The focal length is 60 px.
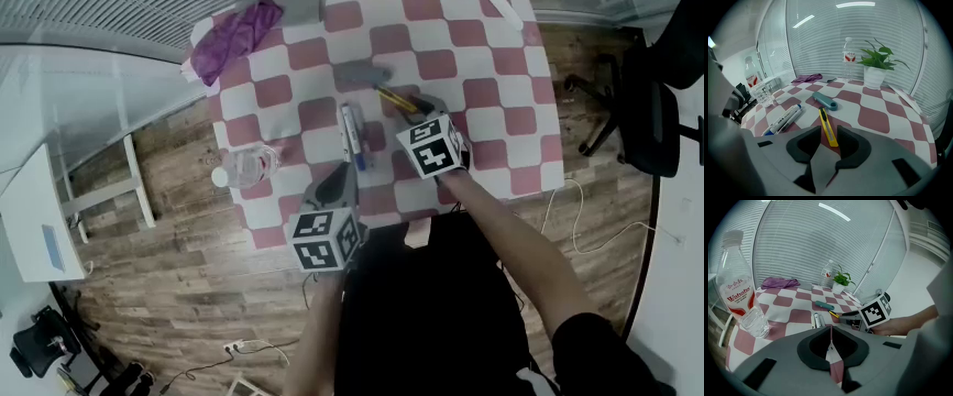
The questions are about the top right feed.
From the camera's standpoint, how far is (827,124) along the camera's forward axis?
0.121 meters

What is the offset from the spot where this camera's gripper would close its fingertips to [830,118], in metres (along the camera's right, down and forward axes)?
(0.009, 0.000, 0.031)

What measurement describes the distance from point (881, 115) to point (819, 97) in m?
0.190

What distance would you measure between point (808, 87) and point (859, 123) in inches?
11.07

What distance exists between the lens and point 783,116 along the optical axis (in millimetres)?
126

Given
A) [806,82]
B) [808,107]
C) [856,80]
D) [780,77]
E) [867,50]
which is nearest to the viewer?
[808,107]

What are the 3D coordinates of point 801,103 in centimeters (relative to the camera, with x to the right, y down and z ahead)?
(-10.1, 2.4, 19.2)

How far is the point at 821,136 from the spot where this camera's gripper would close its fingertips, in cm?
3.0

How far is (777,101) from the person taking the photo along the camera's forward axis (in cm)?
21.4

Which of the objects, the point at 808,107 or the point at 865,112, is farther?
the point at 808,107

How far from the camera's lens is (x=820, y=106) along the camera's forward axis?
0.526 ft

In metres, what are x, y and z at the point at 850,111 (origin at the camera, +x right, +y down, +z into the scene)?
(0.055, 0.040, 0.147)

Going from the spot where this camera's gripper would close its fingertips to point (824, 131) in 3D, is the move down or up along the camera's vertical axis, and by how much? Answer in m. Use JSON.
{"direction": "down", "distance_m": 0.019}

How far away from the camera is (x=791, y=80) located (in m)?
0.746

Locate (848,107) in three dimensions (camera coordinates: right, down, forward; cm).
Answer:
(5.3, 3.1, 15.9)

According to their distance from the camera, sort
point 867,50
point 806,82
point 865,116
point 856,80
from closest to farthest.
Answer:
point 865,116, point 867,50, point 856,80, point 806,82

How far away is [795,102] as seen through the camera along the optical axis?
19.9 cm

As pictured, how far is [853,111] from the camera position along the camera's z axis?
0.148 metres

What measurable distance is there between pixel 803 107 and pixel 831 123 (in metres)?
0.106

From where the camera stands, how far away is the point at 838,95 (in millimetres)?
213

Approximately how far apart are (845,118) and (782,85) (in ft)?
4.564

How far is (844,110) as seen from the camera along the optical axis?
0.499ft

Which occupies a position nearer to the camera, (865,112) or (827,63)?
(865,112)

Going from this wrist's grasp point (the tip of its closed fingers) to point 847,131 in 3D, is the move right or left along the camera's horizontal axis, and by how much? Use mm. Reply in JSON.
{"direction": "right", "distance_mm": 33}

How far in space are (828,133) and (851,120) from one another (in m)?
0.062

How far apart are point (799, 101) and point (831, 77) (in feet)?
0.869
